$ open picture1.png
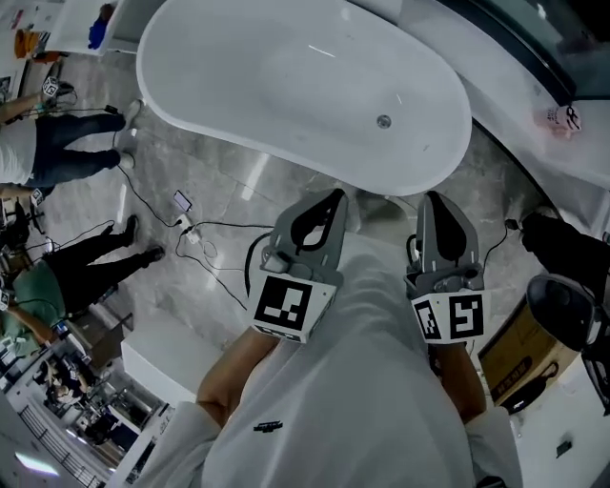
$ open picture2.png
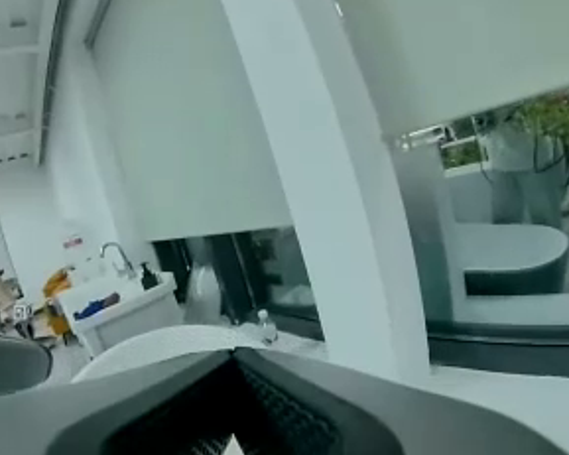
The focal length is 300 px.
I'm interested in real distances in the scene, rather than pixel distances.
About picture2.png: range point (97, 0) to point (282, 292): 2.14 meters
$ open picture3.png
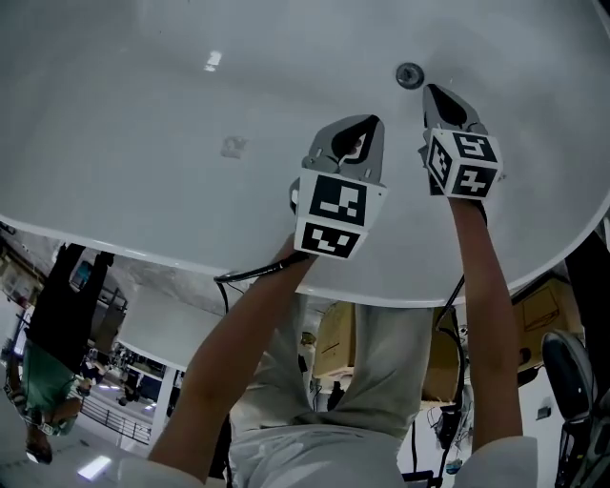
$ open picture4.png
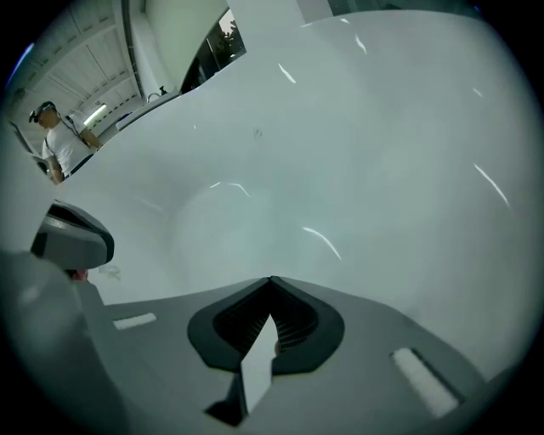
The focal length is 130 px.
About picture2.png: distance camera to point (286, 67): 0.59 meters
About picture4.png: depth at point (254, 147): 0.37 meters
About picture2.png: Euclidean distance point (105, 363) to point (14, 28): 2.49 meters
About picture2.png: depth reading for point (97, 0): 1.36 meters
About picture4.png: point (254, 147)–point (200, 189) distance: 0.41 meters
